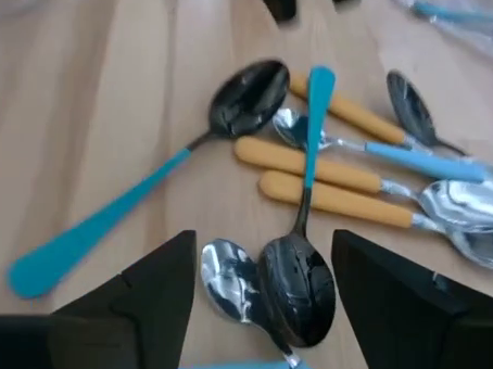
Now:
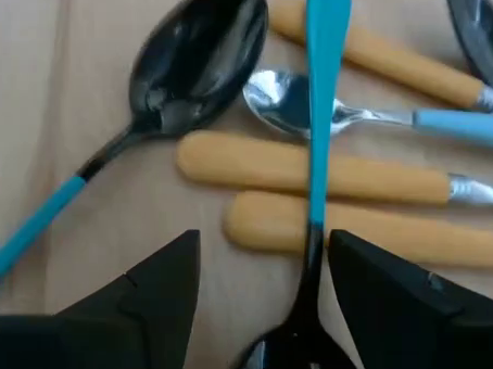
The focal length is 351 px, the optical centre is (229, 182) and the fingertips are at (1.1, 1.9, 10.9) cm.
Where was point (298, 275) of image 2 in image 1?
[296, 214]
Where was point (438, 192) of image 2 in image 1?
[374, 185]
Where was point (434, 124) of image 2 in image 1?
[377, 152]
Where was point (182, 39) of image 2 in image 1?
[244, 87]
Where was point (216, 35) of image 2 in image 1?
[263, 86]
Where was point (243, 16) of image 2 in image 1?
[278, 79]
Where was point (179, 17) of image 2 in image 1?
[243, 75]
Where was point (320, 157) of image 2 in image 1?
[311, 159]
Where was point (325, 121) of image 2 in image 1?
[315, 141]
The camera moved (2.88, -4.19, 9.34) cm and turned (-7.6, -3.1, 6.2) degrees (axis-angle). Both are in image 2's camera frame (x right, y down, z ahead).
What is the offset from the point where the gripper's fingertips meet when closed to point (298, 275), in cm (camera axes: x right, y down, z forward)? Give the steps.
Match in image 1: (296, 214)
Lens distortion: small
With the camera's turn undone = (296, 214) rotated by (7.6, 3.1, -6.2) degrees = (316, 159)
Shift in y = 159 - 275 = -116 px
Pixels from centre = 159 - 182 = -23 px
Depth = (focal length × move down - pixels from centre × move ahead) / shift = (351 × (-4.19) - (-23) × 9.34) / (-116) = (-1470.69 - (-214.82)) / (-116) = -1255.87 / (-116) = 10.8 cm
Right of the camera = (x - centre x) × depth / focal length = (298 - 229) × 10.8 / 351 = 2.1 cm
Down from the camera = (y - centre y) × depth / focal length = (275 - 182) × 10.8 / 351 = 2.9 cm
From the fingertips = (right, down, depth) - fingertips = (2.1, 2.9, 10.8) - (1.1, 1.9, 10.9) = (1.0, 1.0, -0.1) cm
Between the fingers? yes
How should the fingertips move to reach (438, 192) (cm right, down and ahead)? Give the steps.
Match in image 1: (374, 185)
Lens distortion: small
With the camera's turn undone = (374, 185) rotated by (7.6, 3.1, -6.2) degrees = (395, 120)
Shift in y = 120 - 192 = -72 px
Pixels from centre = 120 - 182 = -62 px
Depth = (focal length × move down - pixels from centre × move ahead) / shift = (351 × (-4.19) - (-62) × 9.34) / (-72) = (-1470.69 - (-579.08)) / (-72) = -891.61 / (-72) = 12.4 cm
Right of the camera = (x - centre x) × depth / focal length = (438 - 229) × 12.4 / 351 = 7.4 cm
Down from the camera = (y - centre y) × depth / focal length = (192 - 182) × 12.4 / 351 = 0.4 cm
From the fingertips = (right, down, depth) - fingertips = (7.4, 0.4, 12.4) - (1.1, 1.9, 10.9) = (6.3, -1.5, 1.5) cm
Between the fingers? no
